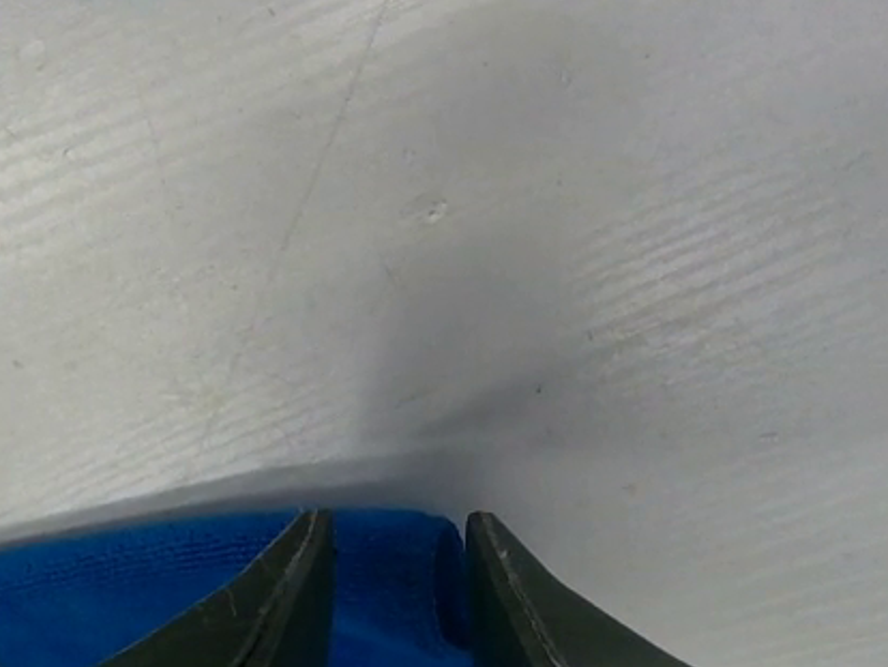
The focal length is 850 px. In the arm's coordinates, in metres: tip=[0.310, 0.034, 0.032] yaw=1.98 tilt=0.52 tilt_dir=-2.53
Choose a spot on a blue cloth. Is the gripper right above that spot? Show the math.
Blue cloth: pixel (37, 610)
Where the gripper would land: (412, 480)
Gap right in the image ≈ -0.082 m
Gap up in the image ≈ -0.032 m
Image right, in the arm's axes = (cos(yaw), sin(yaw)) = (cos(1.98), sin(1.98)) = (-0.398, 0.917)
Image up, in the arm's axes = (-sin(yaw), cos(yaw)) = (-0.917, -0.398)
Move = gap right · image right + gap up · image up = -0.082 · (-0.398, 0.917) + (-0.032) · (-0.917, -0.398) = (0.062, -0.062) m
Goal = tip + move = (0.310, 0.034) + (0.062, -0.062) = (0.372, -0.028) m
Distance to move = √(0.062² + (-0.062)²) = 0.088 m
Lined up (within 0.02 m)? 0.088 ≥ 0.02, so no
